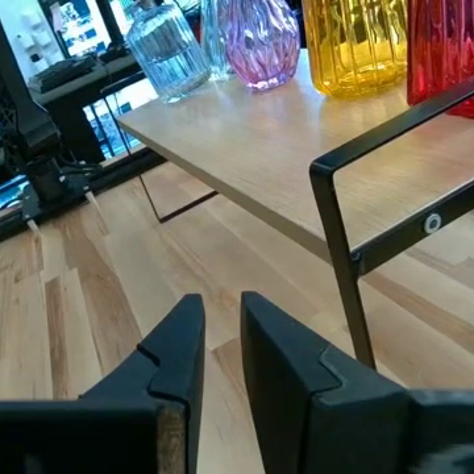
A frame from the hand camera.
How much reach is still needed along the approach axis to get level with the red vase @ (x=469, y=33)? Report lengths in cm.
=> 11.2
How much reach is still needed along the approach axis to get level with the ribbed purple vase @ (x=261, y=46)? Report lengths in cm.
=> 28.1
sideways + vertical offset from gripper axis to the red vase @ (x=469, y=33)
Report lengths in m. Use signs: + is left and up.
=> [-0.117, 0.075]
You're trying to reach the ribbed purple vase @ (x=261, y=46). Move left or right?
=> right
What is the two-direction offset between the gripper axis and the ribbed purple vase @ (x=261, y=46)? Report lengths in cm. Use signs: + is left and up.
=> [-5.4, 8.0]
